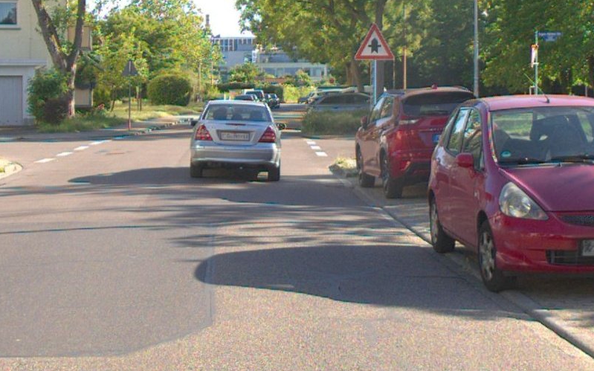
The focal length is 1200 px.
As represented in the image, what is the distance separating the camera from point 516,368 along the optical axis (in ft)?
23.4

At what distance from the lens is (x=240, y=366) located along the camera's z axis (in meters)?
7.02

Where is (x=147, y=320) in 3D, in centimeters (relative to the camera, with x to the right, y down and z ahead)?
(-104, 89, 840)

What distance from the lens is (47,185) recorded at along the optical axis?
2151 centimetres

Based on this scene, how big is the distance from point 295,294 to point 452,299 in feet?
4.00

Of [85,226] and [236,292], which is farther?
[85,226]

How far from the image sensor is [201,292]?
9593 mm

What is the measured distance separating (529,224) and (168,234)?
511 cm

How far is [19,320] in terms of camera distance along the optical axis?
8341mm

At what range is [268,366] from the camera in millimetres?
7046

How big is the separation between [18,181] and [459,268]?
1315 cm

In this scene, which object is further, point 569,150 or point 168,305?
point 569,150

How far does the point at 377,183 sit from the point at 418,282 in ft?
38.2

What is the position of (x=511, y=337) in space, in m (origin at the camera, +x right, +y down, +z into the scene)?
(1.41, 0.95, 8.09)

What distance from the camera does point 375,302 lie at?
922cm

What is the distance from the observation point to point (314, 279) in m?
10.4

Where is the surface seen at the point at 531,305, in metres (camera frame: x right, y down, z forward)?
(1.79, 0.86, 9.34)

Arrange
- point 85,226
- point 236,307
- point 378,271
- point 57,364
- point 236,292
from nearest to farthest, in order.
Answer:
point 57,364 < point 236,307 < point 236,292 < point 378,271 < point 85,226

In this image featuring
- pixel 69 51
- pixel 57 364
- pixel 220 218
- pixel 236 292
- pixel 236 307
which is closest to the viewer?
pixel 57 364

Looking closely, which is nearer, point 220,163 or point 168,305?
point 168,305

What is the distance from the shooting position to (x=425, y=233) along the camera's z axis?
14.3 meters

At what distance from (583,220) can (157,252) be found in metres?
4.45

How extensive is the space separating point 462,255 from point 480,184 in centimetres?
179
